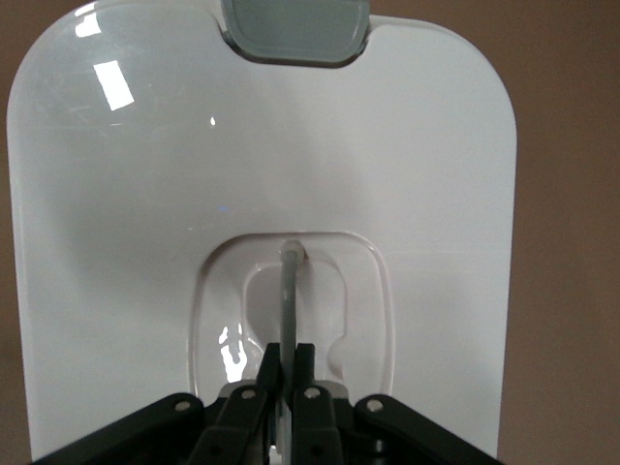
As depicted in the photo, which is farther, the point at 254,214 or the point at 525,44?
the point at 525,44

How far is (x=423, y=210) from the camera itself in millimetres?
177

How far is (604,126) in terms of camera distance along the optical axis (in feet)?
1.296

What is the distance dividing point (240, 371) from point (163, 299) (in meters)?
0.049

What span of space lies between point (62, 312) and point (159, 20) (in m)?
0.128

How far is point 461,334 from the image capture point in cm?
18.7

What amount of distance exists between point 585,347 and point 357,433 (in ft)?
1.561

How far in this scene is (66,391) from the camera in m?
0.161

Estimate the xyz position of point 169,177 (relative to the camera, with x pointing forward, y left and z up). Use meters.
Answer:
(0.159, 0.061, 0.025)

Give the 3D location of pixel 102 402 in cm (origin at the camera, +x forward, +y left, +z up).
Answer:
(16.5, 9.4, -7.4)

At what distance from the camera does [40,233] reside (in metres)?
0.154

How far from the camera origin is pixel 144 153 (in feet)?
0.514

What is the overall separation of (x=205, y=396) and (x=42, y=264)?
0.092 metres

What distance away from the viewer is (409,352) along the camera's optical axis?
18.4 cm

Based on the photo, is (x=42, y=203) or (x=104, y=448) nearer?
(x=104, y=448)

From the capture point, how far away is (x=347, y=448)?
106 millimetres

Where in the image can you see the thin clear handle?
[290, 292]

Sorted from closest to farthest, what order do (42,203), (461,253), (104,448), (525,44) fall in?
(104,448) < (42,203) < (461,253) < (525,44)
